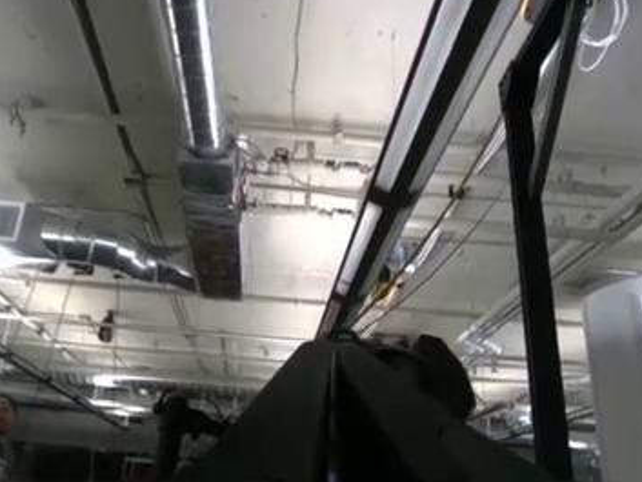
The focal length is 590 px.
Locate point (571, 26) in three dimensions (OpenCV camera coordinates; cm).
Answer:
(35.6, -30.6, 87.7)

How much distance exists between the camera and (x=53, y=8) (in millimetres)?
2215

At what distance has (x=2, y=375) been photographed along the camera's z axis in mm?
4815

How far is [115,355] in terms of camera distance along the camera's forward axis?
195.72 inches

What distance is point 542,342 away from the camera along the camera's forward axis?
2.643 feet

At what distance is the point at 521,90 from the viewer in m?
1.00

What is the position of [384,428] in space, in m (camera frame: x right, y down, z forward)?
(0.008, 0.023, 0.072)

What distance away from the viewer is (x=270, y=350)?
5.04 meters

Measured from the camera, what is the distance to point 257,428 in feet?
0.24

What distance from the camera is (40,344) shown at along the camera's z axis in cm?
489.3

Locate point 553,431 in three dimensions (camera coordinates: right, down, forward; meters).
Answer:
(0.294, 0.243, 0.759)

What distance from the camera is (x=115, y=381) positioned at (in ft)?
16.23
